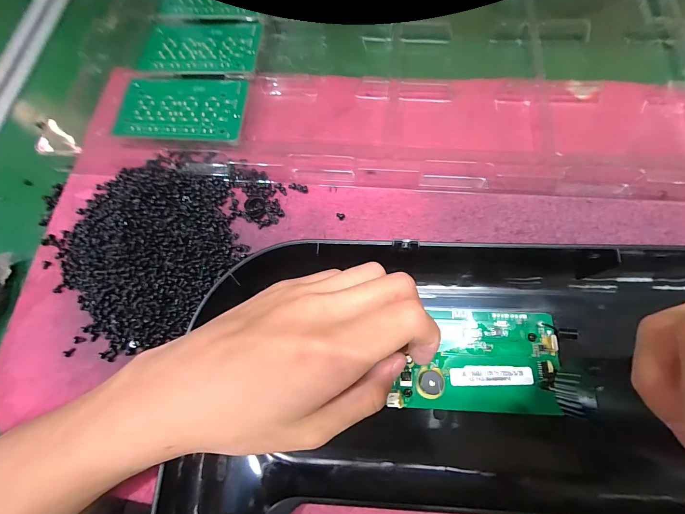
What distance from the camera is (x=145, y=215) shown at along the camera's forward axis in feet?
0.767

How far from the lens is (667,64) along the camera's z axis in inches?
10.57

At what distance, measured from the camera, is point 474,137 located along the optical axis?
0.261 m

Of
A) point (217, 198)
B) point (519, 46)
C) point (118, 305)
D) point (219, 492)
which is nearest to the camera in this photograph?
point (219, 492)

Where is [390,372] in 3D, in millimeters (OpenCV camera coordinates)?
(24, 57, 159)

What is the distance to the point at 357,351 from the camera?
0.130 m

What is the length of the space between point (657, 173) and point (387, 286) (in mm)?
240

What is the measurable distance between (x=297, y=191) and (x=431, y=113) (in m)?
0.132

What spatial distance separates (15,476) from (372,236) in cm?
23.1

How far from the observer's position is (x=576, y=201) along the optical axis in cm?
23.8

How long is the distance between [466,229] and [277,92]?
0.636ft

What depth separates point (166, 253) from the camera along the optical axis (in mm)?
224

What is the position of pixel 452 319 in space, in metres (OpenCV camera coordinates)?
(0.072, 0.041, 0.210)

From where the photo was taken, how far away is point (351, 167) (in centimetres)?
25.5

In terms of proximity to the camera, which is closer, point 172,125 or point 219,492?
point 219,492

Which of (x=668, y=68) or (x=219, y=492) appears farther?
(x=668, y=68)

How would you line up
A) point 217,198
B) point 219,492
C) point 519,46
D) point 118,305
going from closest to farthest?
point 219,492 < point 118,305 < point 217,198 < point 519,46

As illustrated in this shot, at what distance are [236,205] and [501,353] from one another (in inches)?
8.47

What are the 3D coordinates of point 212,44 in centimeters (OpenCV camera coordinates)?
(-11.6, -18.9, 28.6)

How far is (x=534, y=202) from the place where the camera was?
240mm

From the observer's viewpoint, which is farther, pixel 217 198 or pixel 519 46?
pixel 519 46

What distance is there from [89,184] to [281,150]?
158mm

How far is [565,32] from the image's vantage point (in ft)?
0.909
